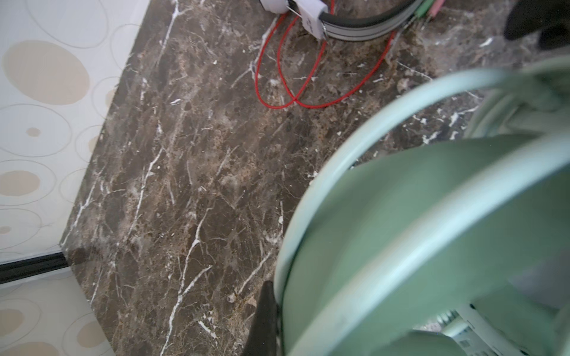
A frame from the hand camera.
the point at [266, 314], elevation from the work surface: 0.19 meters
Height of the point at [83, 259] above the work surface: 0.00 meters
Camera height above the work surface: 0.25 meters
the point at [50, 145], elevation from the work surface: 0.07 meters
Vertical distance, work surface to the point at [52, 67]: 0.09 meters
